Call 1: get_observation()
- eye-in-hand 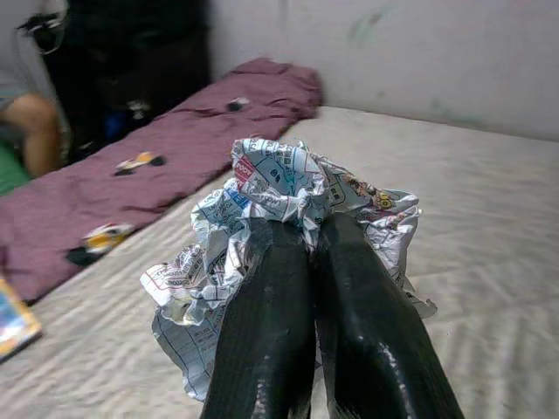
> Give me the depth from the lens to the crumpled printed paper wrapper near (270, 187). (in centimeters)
9.6 cm.
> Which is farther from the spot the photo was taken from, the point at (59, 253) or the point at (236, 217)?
The point at (59, 253).
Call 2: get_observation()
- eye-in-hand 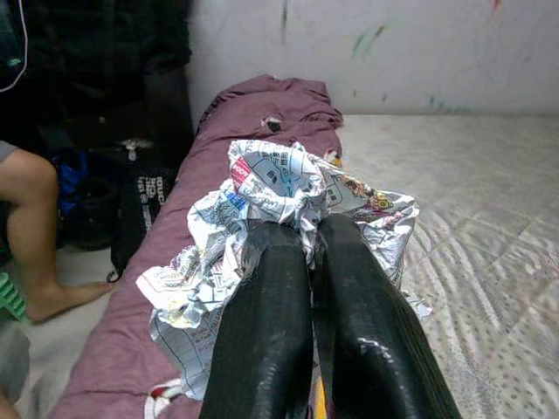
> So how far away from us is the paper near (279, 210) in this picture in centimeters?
9.2 cm.
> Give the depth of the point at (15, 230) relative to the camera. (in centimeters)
89.1 cm.
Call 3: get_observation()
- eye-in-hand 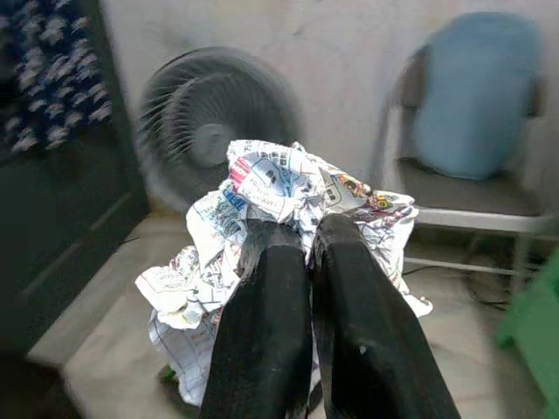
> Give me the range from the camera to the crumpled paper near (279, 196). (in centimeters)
9.1 cm.
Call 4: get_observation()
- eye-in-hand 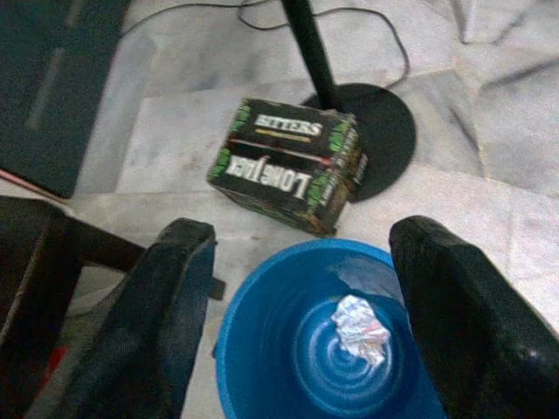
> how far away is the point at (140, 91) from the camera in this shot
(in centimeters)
94.2 cm.
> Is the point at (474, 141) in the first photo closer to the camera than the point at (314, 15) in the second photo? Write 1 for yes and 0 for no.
1
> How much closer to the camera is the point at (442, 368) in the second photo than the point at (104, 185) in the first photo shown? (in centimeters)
39.3 cm.
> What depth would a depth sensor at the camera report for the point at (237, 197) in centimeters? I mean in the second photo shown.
9.9 cm.
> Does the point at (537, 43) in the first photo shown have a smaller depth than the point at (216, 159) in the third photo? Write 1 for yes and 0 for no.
0
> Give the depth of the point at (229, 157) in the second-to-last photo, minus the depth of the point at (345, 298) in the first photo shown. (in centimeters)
3.3 cm.
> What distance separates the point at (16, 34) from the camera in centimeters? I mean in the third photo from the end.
93.5 cm.
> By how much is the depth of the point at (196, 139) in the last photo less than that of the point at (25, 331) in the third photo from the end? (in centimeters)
17.9 cm.
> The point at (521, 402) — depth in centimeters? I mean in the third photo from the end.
45.6 cm.
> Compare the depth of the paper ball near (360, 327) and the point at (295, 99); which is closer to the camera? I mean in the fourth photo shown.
The paper ball near (360, 327).
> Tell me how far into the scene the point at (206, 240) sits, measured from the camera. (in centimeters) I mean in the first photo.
10.5 cm.
